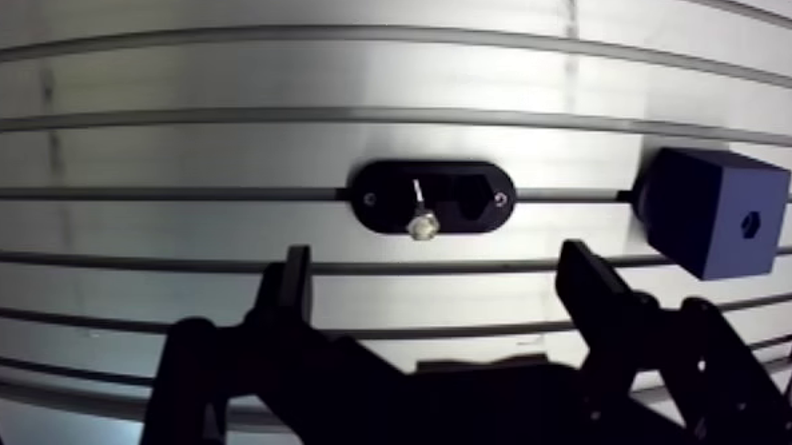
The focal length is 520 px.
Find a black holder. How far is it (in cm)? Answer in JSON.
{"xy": [472, 197], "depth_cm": 30.6}
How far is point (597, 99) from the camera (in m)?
0.306
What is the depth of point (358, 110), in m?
0.313
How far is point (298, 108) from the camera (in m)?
0.311
